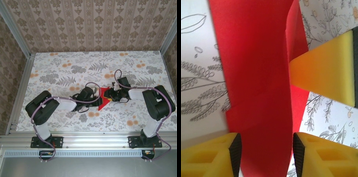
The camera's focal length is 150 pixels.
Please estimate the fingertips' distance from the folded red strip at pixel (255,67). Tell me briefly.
Estimated at 47 mm.

